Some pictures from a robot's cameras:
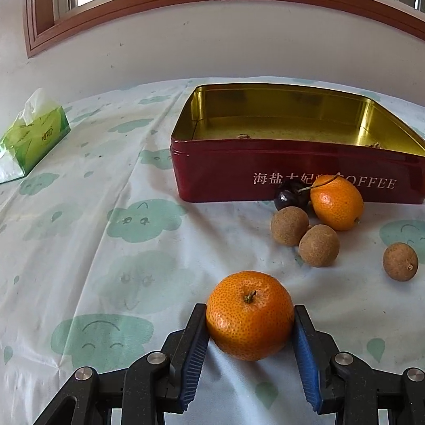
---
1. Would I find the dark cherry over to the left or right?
right
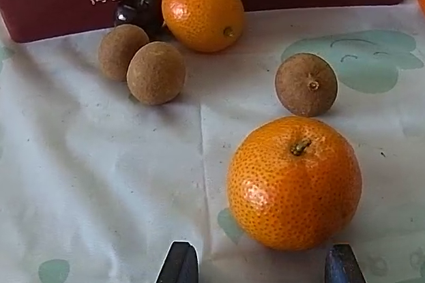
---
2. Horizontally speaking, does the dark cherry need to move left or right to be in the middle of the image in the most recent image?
right
